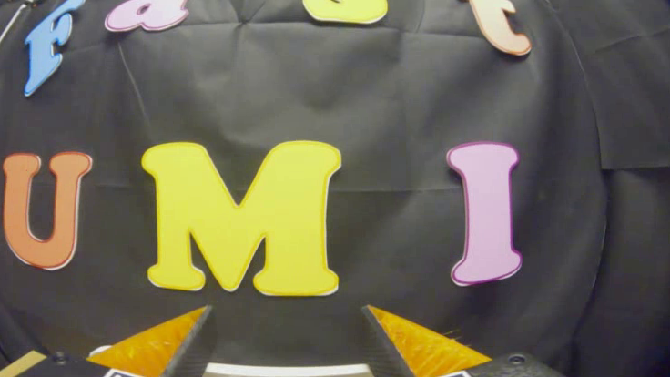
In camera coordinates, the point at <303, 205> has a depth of 48.3 cm.
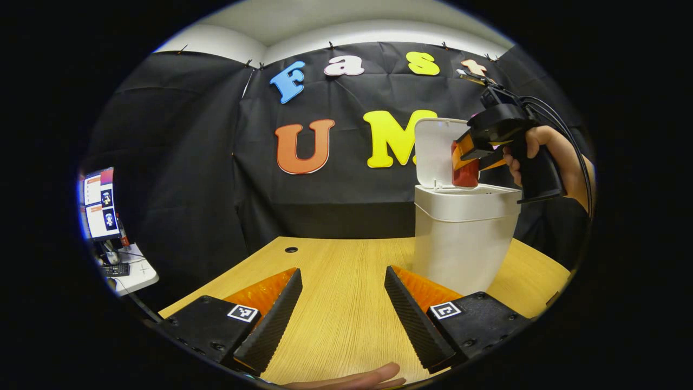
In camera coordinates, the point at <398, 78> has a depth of 61.9 cm.
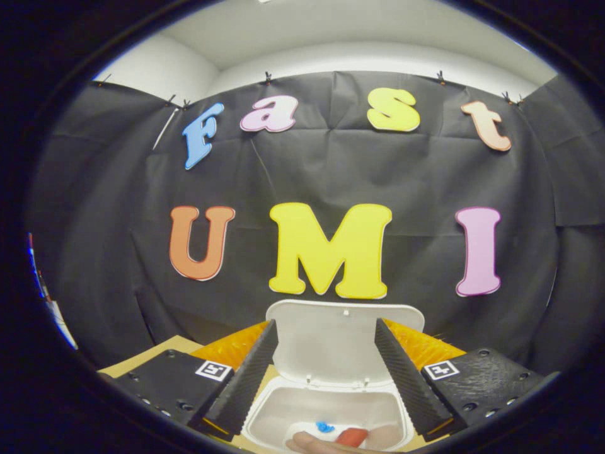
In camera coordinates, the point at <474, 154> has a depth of 44.2 cm.
